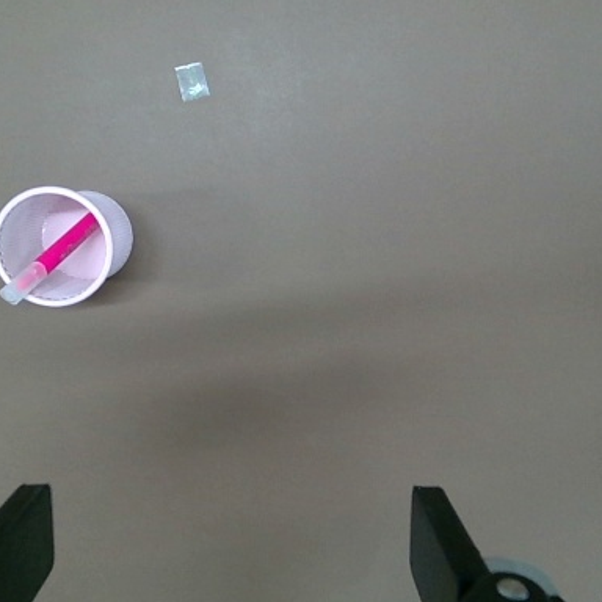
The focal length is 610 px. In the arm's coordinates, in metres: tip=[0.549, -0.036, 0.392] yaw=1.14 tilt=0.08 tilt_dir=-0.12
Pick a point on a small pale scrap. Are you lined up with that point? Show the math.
Small pale scrap: at (193, 82)
Spot straight below the gripper: (250, 265)
Error right in the picture: about -0.047 m
Error up in the picture: about 0.164 m
Picture right, in the arm's axes = (cos(yaw), sin(yaw)) = (cos(1.14), sin(1.14)) = (0.418, 0.909)
Picture up, in the arm's axes = (-sin(yaw), cos(yaw)) = (-0.909, 0.418)
Move = error right * picture right + error up * picture up = -0.047 * (0.418, 0.909) + 0.164 * (-0.909, 0.418) = (-0.169, 0.026) m
New position = tip + move = (0.549, -0.036) + (-0.169, 0.026) = (0.380, -0.010) m
Length of the move = sqrt((-0.169)^2 + 0.026^2) = 0.171 m
Lined up (within 0.02 m)? 0.171 >= 0.02, so no
